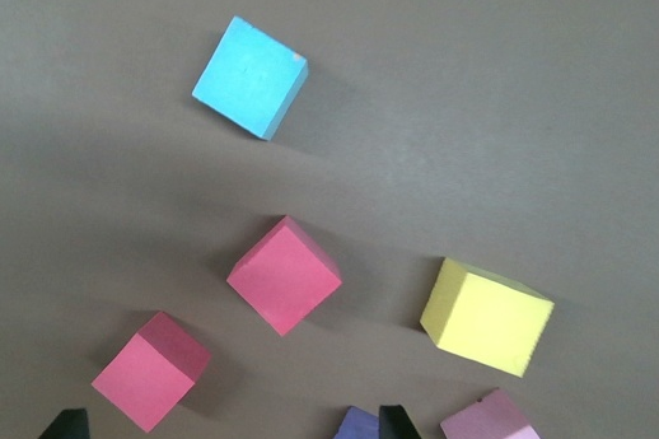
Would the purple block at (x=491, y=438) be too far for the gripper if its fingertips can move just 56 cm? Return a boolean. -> False
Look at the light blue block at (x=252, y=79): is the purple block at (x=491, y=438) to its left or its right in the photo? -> Right.
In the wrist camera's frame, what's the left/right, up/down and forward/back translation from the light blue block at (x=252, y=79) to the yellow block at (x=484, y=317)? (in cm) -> Right: 16.2 cm, then down: 16.4 cm, then forward: 0.7 cm.
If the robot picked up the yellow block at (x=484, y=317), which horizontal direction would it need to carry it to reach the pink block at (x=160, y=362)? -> Left.
